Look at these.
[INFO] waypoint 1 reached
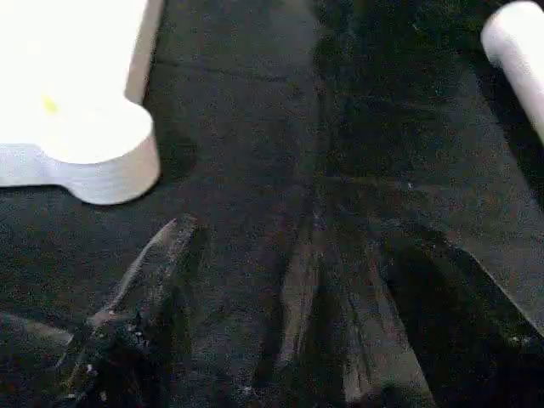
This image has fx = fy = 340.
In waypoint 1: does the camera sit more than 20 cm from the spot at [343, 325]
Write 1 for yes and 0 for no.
0
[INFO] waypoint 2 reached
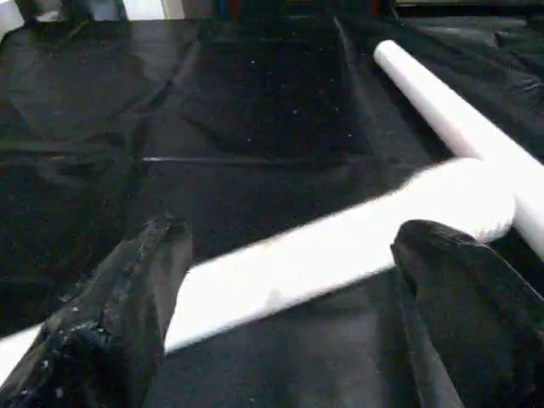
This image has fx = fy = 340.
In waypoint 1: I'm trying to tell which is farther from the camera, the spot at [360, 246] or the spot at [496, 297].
The spot at [360, 246].
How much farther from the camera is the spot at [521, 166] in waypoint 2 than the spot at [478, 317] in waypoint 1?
12.3 cm.
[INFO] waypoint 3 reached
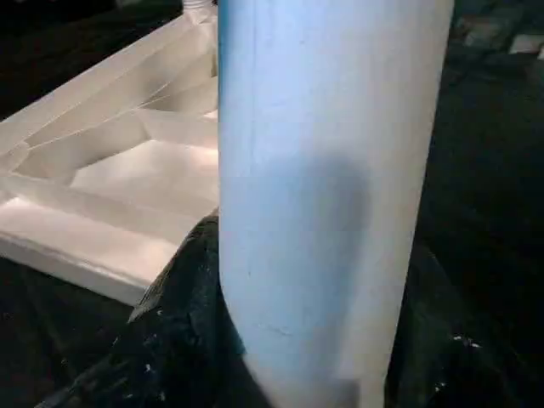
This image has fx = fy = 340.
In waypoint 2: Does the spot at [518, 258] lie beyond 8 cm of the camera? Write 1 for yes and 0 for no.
1
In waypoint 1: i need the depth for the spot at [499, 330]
6.0 cm.
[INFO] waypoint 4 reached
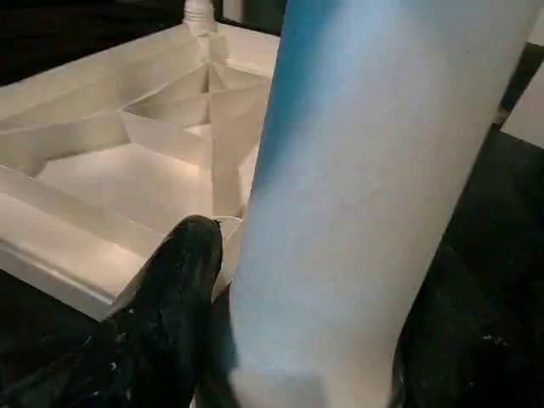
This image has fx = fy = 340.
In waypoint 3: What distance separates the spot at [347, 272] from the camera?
6.6 cm.
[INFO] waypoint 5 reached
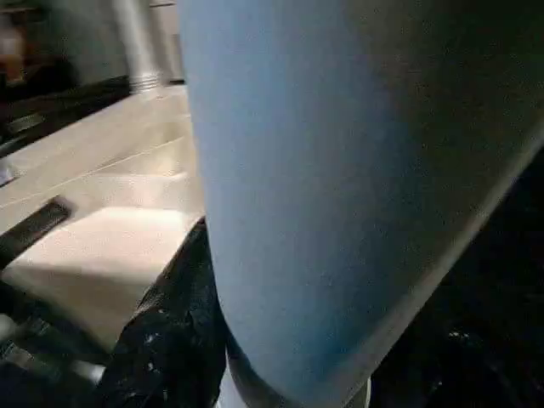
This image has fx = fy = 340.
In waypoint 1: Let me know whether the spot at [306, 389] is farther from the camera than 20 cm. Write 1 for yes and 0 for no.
0
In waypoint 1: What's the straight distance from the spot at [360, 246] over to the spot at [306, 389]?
7.9 cm.
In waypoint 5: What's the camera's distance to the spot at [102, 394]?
5.2 cm.
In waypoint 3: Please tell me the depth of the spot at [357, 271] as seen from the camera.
6.7 cm.
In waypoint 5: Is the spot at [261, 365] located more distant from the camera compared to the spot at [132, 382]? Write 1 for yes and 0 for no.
1
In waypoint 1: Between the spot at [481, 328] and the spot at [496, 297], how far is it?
0.7 cm.
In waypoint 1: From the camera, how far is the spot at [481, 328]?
6.4 cm.
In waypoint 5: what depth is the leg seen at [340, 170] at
4.6 cm.
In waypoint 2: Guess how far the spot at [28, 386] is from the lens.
5.0 cm.
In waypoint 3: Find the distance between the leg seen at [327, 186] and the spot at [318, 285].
2.0 cm.
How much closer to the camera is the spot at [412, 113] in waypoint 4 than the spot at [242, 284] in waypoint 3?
2.1 cm.
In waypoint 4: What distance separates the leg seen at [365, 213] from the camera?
5.7 cm.
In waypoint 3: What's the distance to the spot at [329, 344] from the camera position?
7.1 cm.
